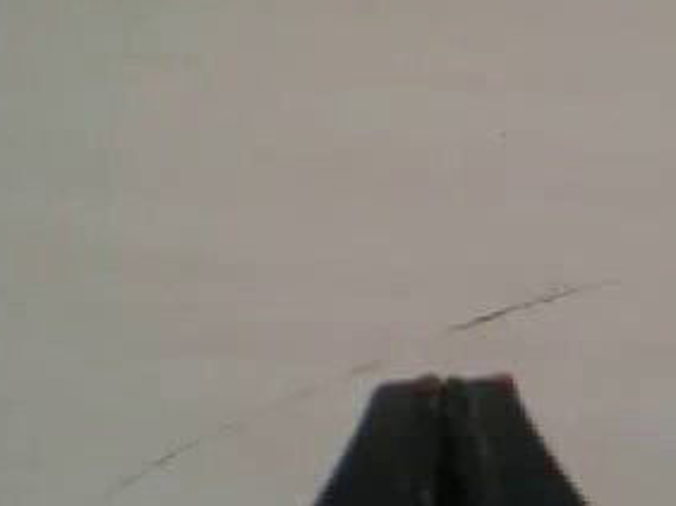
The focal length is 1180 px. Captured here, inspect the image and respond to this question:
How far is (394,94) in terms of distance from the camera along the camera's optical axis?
49.4 cm

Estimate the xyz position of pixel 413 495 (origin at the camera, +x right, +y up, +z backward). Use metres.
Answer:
(0.006, -0.019, -0.093)

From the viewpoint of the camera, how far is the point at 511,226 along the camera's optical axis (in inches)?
16.73

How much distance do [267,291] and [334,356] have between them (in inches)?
1.46

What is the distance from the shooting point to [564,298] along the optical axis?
0.396 m

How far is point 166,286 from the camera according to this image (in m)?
0.399

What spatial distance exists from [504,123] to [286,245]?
117mm

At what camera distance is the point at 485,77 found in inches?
19.92

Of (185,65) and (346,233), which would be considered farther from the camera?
(185,65)

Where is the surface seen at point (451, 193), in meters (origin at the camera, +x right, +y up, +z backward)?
(0.043, 0.022, -0.441)

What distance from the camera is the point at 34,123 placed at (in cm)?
47.2

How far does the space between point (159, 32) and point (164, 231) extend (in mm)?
144

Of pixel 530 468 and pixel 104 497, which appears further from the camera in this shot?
pixel 104 497

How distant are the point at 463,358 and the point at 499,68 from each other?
0.601 ft

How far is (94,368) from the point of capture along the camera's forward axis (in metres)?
0.371

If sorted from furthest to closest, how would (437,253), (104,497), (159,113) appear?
(159,113), (437,253), (104,497)

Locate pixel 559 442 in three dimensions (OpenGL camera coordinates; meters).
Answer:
(0.065, -0.055, -0.347)

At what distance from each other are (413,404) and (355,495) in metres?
0.018

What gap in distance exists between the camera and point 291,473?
0.340 meters

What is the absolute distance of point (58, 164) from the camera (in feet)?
1.481

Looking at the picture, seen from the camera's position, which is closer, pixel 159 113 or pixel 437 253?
pixel 437 253

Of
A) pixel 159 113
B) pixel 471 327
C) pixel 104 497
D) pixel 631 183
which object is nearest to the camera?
pixel 104 497

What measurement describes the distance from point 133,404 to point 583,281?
154mm
